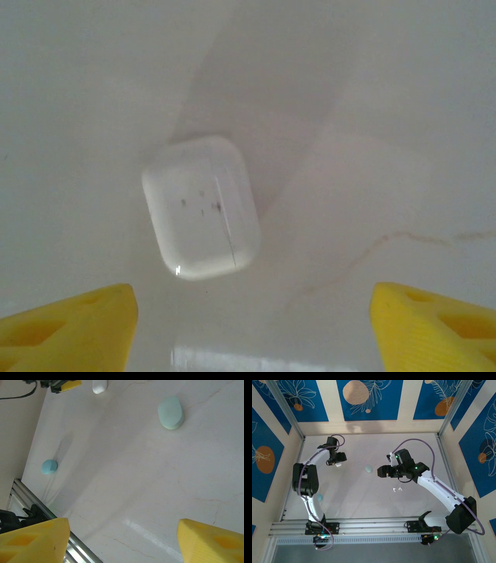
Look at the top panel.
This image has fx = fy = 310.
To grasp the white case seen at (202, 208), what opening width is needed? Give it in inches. approx. 1.7 inches
